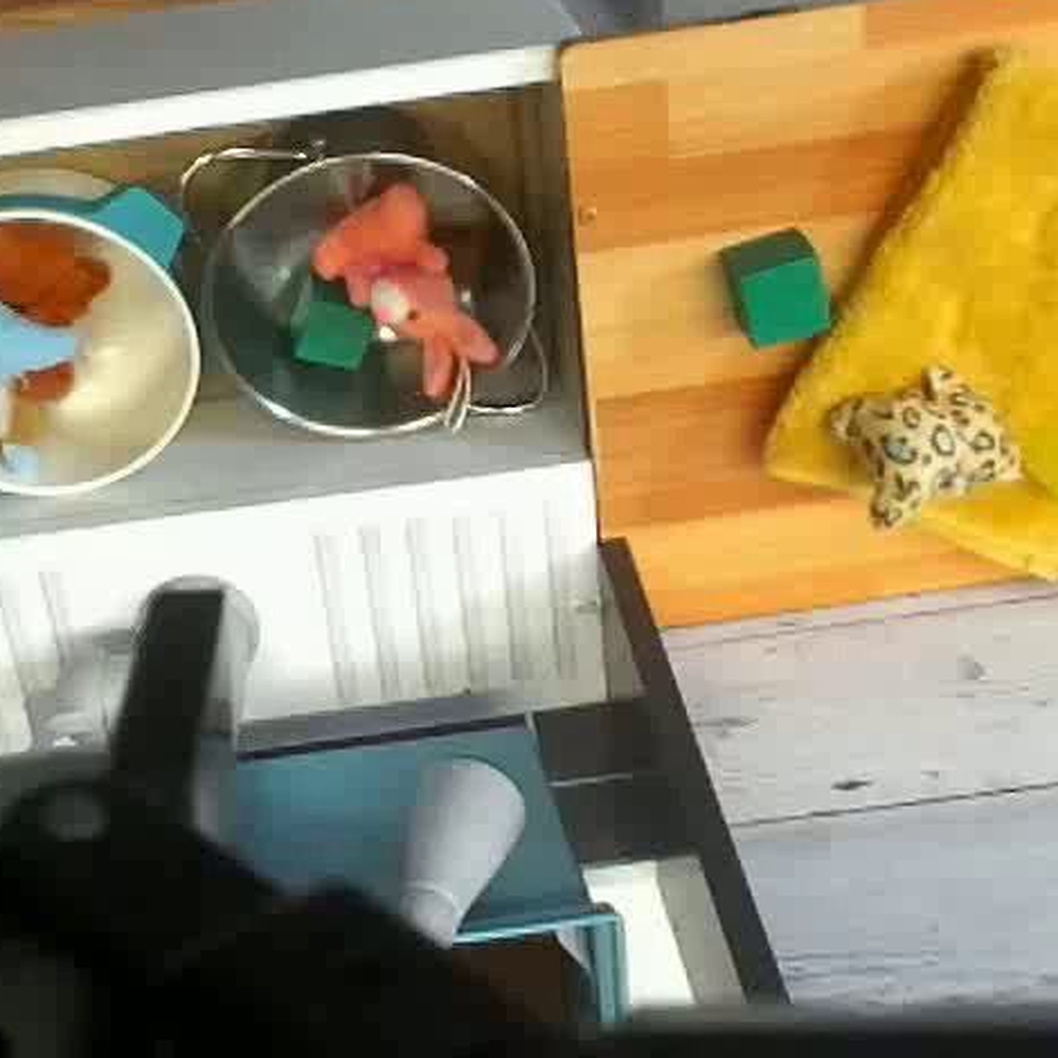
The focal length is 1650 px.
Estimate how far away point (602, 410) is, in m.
0.632
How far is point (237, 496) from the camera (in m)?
0.662
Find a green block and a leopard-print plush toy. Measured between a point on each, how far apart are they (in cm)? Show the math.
Green block: pixel (770, 269), depth: about 59.8 cm
Leopard-print plush toy: pixel (930, 437), depth: about 62.3 cm
Difference in the image plane: about 9.0 cm
Depth difference = 62.3 - 59.8 = 2.5 cm
Total distance = sqrt(difference in the image plane^2 + depth difference^2) = sqrt(9.0^2 + 2.5^2) = 9.3 cm
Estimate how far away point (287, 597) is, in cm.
66.2
